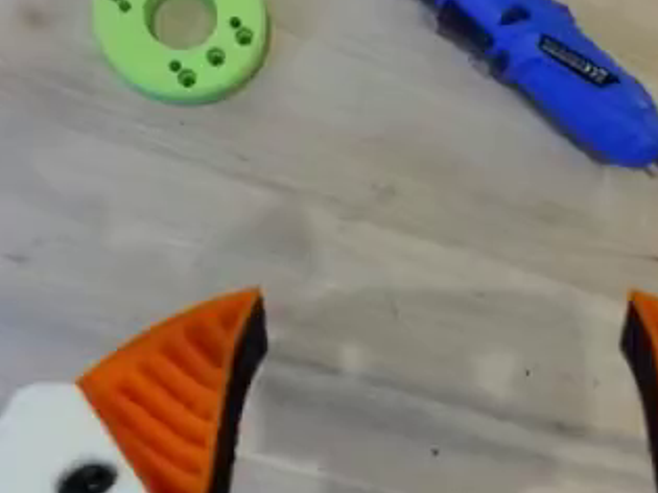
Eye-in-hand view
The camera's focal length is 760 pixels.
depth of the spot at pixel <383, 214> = 46 centimeters.
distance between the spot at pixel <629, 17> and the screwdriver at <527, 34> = 11 centimeters.
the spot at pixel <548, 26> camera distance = 43 centimeters.
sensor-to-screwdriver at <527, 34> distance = 43 centimeters.
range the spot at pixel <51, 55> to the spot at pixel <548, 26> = 28 centimeters.
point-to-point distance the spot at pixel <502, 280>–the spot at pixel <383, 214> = 9 centimeters.
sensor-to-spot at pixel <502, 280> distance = 47 centimeters.
